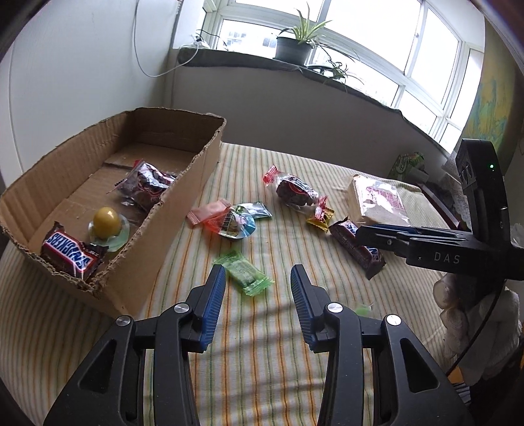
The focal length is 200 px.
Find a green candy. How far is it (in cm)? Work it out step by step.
Location: (247, 274)
Edge pixels: (221, 256), (263, 291)
Span in pixels = sqrt((263 - 221)**2 + (291 - 256)**2) = 55 px
Physical span ~ 4.0 cm
Distance = focal length * physical span / span in pixels = 200 * 4.0 / 55 = 14.5 cm
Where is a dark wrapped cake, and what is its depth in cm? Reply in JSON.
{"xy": [147, 185], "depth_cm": 14.1}
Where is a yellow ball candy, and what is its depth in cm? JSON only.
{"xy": [105, 223], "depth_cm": 11.8}
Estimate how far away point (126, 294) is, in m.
0.078
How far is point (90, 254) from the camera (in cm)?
10.1
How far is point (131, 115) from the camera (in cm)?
21.7
